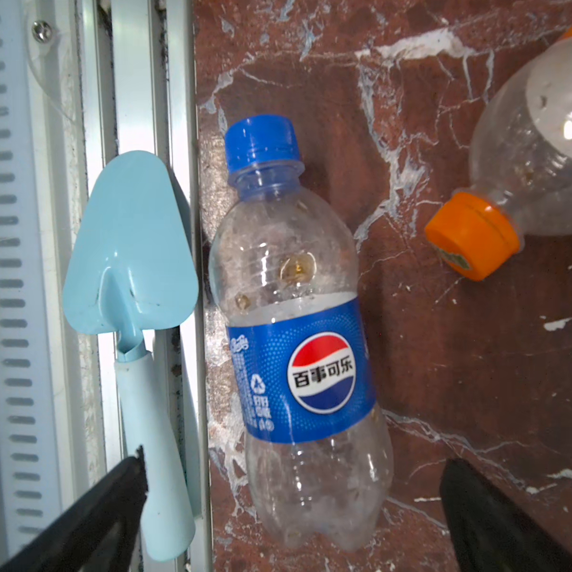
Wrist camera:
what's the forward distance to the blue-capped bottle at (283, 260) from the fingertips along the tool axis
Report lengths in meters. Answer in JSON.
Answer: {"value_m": 0.048}
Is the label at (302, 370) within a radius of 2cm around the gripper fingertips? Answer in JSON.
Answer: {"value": false}
